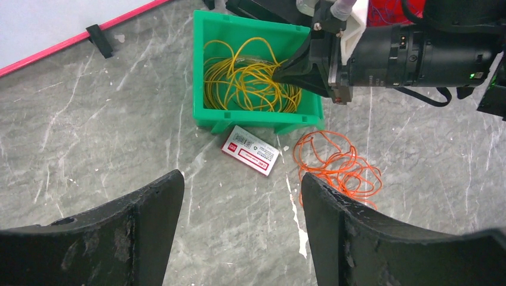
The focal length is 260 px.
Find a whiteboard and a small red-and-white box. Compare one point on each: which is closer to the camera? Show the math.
Whiteboard: at (45, 25), depth ≈ 26.5 cm
Small red-and-white box: at (244, 147), depth ≈ 33.1 cm
Depths: 26.5 < 33.1
Closer: whiteboard
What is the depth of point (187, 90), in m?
0.338
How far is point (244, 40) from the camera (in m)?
0.319
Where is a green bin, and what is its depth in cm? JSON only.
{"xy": [231, 29], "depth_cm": 29.5}
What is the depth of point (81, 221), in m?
0.075
